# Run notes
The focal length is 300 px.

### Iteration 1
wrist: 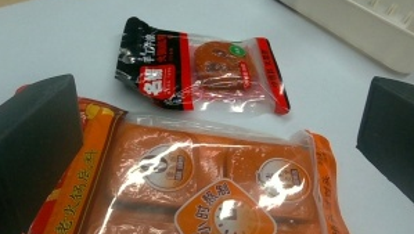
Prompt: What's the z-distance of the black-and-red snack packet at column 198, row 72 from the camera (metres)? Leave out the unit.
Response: 0.272

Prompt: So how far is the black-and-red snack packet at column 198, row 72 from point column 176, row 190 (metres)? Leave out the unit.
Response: 0.117

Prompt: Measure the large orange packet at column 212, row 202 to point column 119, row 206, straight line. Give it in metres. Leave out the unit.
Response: 0.057

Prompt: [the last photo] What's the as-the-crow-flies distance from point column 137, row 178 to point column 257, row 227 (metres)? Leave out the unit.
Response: 0.081


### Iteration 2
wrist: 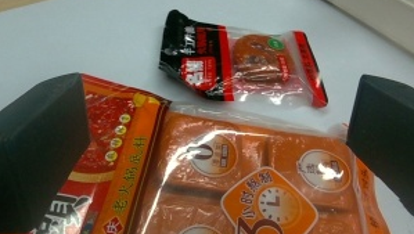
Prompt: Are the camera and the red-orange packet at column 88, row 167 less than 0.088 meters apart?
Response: No

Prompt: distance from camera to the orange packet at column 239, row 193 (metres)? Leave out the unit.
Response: 0.201


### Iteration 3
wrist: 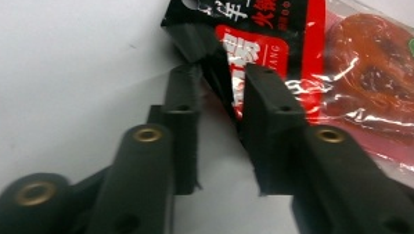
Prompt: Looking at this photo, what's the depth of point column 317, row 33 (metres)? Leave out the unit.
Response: 0.129

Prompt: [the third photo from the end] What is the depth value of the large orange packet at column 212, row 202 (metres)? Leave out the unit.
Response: 0.192


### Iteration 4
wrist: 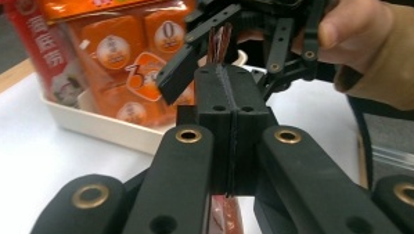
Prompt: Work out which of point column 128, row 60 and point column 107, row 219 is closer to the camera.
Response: point column 107, row 219

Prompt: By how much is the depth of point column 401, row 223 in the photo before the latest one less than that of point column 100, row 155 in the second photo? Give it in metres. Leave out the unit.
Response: 0.168

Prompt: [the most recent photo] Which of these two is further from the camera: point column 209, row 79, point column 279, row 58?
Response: point column 279, row 58

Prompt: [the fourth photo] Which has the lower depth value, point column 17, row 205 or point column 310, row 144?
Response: point column 310, row 144

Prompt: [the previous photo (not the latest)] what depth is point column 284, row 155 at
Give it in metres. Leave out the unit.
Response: 0.079

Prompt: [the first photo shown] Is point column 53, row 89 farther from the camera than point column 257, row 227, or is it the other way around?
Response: point column 257, row 227

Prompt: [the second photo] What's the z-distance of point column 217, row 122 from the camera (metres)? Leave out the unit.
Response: 0.238

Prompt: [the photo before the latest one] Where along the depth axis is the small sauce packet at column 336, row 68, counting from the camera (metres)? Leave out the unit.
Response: 0.123

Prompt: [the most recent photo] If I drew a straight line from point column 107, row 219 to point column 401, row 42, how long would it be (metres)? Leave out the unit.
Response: 0.309

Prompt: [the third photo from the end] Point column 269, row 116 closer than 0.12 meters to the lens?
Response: No

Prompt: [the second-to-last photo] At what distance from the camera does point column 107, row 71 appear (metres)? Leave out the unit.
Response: 0.107

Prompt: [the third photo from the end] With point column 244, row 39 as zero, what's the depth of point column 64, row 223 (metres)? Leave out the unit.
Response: -0.116

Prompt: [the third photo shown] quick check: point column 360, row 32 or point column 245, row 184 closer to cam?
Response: point column 245, row 184

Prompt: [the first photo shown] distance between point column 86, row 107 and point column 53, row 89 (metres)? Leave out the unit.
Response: 0.174

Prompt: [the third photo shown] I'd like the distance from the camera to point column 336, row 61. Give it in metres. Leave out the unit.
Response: 0.124

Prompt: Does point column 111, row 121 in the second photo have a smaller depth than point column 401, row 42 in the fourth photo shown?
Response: Yes

